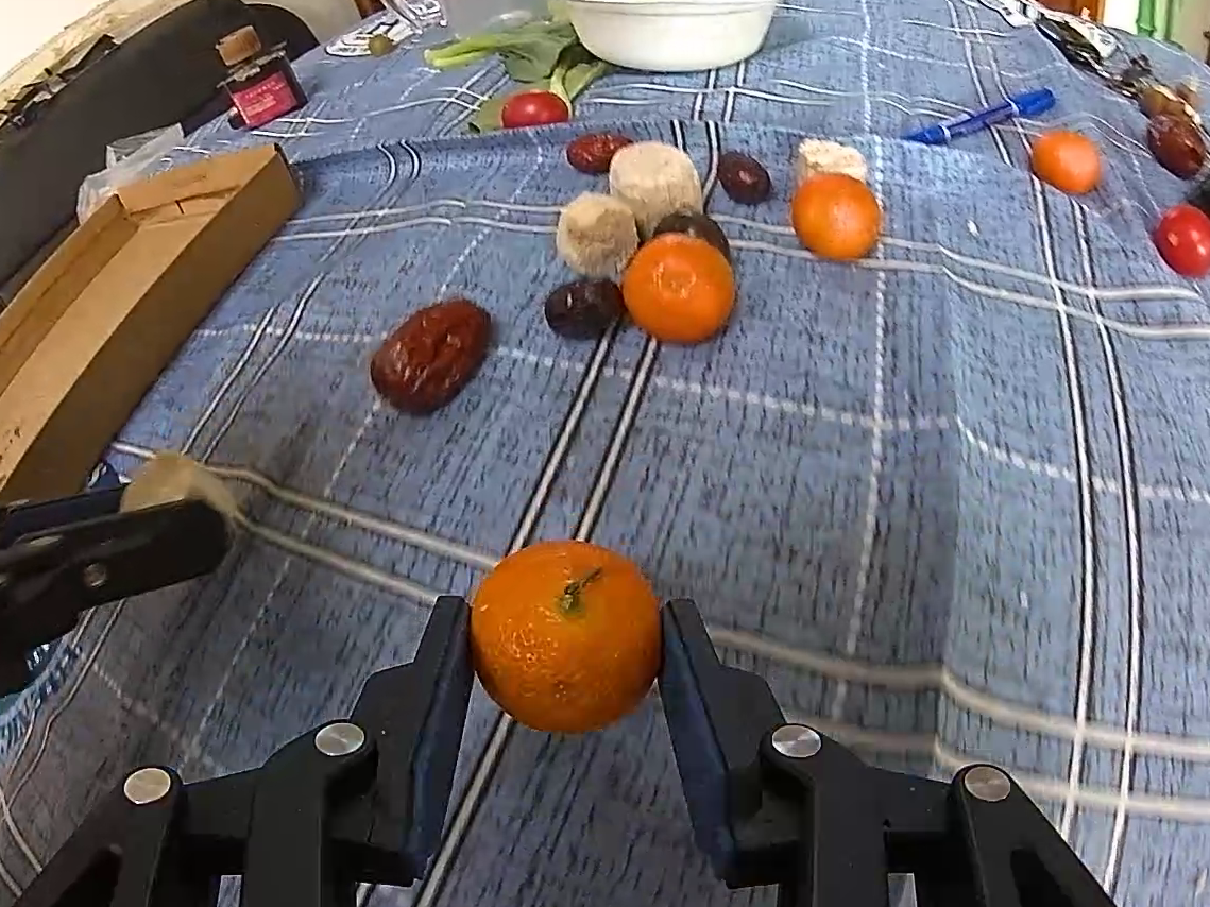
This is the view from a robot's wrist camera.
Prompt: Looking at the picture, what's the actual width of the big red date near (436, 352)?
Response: 2.8 centimetres.

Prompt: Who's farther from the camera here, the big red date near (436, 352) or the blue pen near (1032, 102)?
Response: The blue pen.

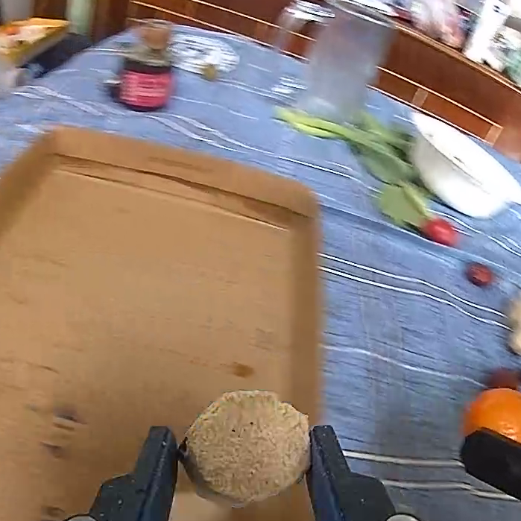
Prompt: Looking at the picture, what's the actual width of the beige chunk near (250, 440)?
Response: 3.0 centimetres.

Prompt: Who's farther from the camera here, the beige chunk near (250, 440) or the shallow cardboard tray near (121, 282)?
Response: The shallow cardboard tray.

